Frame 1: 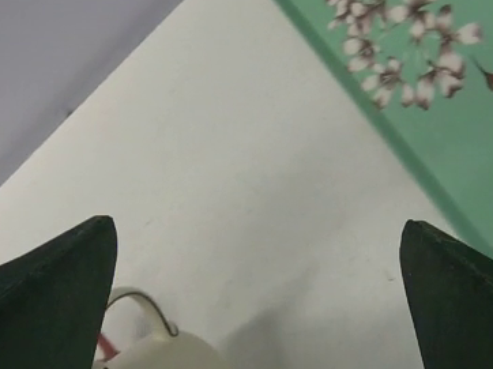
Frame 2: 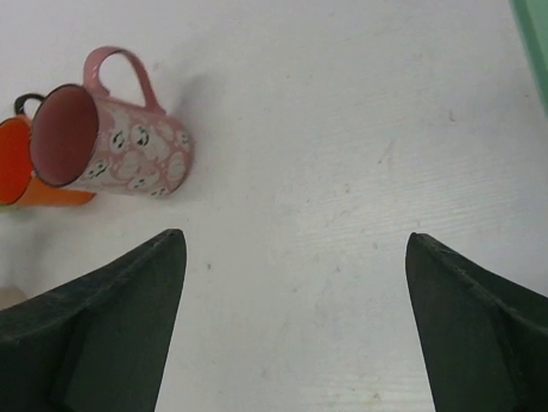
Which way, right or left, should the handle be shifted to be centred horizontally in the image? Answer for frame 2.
Right

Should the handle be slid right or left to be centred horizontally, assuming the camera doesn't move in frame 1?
Right

